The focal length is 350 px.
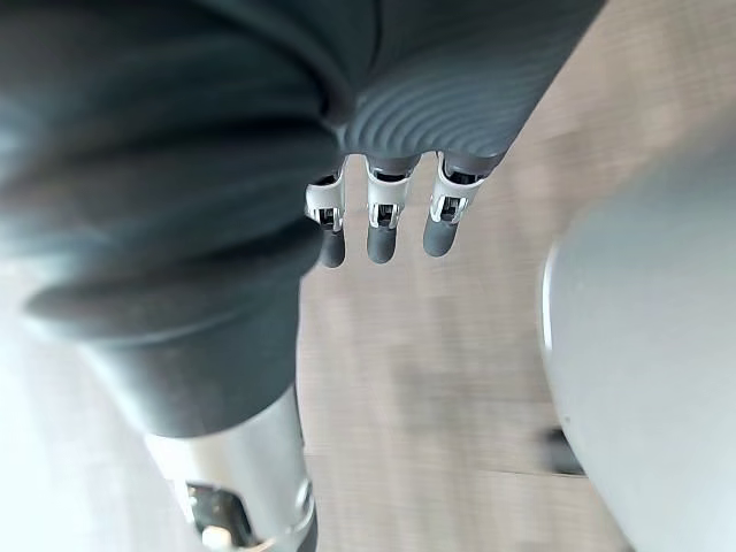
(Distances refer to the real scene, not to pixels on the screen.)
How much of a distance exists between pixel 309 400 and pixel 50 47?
2.392 ft

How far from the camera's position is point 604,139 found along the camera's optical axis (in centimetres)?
49.9

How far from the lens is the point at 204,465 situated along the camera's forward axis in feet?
0.203

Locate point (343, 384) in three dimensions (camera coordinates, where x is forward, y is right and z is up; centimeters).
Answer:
(68.7, -2.9, -18.1)

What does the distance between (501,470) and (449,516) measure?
132 millimetres

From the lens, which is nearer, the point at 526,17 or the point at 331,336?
the point at 526,17

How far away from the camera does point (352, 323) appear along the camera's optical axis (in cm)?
67.3

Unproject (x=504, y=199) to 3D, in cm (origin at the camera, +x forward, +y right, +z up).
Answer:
(55.4, 23.1, 14.7)

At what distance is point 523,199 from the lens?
543 millimetres

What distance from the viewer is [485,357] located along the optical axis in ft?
1.896

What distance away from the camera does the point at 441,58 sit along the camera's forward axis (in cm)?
6.3

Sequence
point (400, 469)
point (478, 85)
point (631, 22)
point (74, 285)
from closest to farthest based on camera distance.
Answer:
point (74, 285) → point (478, 85) → point (631, 22) → point (400, 469)

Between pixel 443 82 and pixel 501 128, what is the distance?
0.095 ft

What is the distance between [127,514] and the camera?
956 mm

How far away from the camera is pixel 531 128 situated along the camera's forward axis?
1.755 feet

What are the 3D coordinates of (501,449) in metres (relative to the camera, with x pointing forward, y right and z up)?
(0.574, 0.234, -0.255)

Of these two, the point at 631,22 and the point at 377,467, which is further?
the point at 377,467

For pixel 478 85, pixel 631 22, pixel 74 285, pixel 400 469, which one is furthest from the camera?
pixel 400 469

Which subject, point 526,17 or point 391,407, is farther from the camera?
point 391,407

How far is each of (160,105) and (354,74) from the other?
0.032m

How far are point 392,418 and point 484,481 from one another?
180 mm

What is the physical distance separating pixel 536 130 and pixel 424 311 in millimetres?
329

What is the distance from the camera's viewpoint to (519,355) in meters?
0.557
